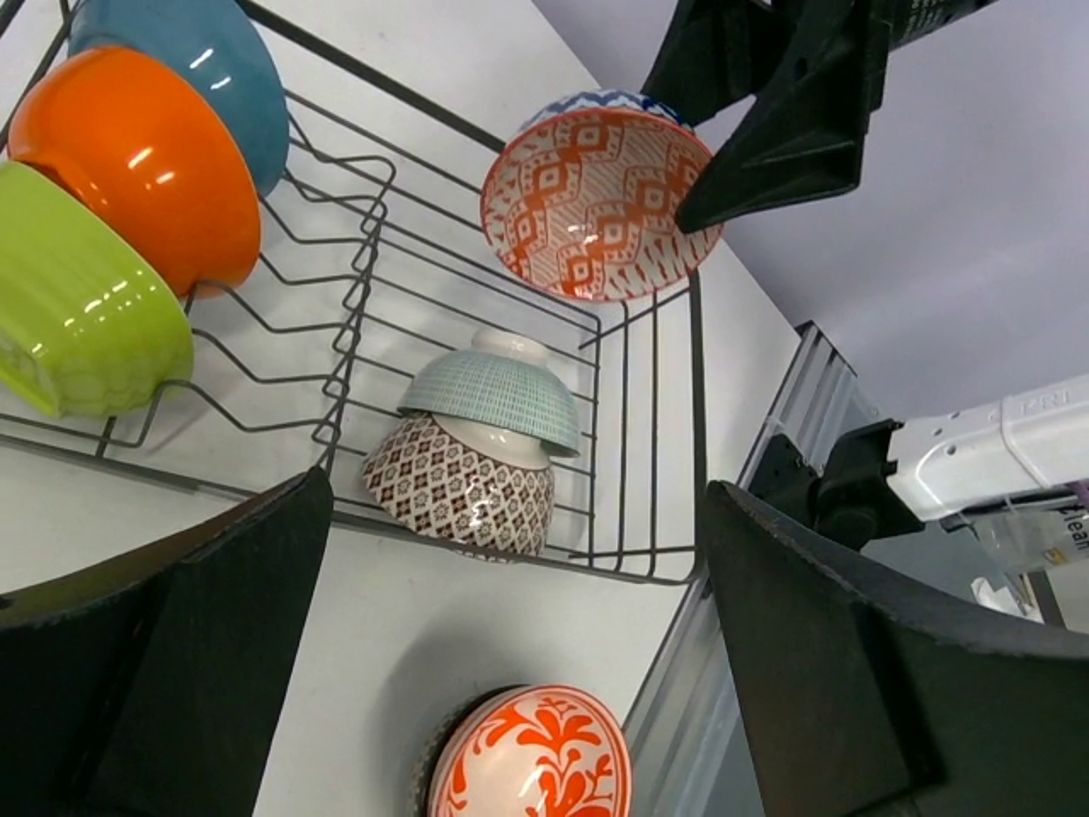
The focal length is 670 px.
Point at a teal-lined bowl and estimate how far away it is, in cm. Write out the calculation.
Pixel: (497, 382)
Endpoints: (428, 364), (574, 406)
Apparent size = sqrt((574 - 428)**2 + (406 - 364)**2) = 152 px
Physical size ~ 8.5 cm
Depth = focal length * physical size / apparent size = 670 * 8.5 / 152 = 37.5 cm
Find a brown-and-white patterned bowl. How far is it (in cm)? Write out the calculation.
Pixel: (436, 475)
Endpoints: (366, 460), (552, 501)
Apparent size = sqrt((552 - 366)**2 + (501 - 460)**2) = 190 px
Physical size ~ 10.3 cm
Depth = focal length * physical size / apparent size = 670 * 10.3 / 190 = 36.3 cm
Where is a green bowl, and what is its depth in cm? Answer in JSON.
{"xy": [96, 332], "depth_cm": 24.9}
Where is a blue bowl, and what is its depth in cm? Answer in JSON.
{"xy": [206, 38], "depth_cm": 29.6}
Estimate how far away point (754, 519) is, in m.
0.115
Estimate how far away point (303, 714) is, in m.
0.352
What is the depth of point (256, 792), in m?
0.114
